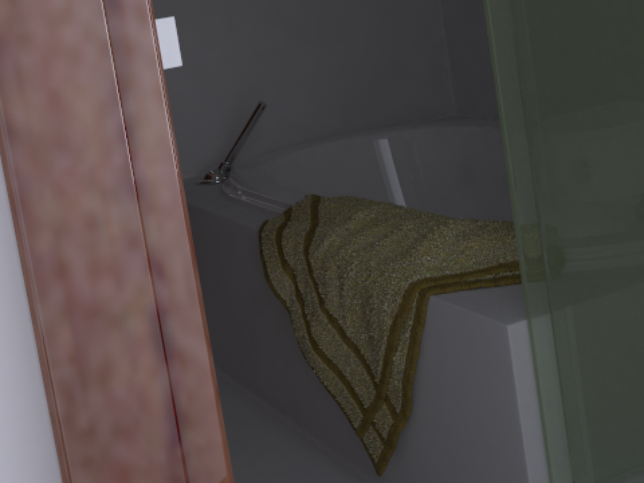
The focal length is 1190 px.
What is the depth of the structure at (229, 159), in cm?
332.7
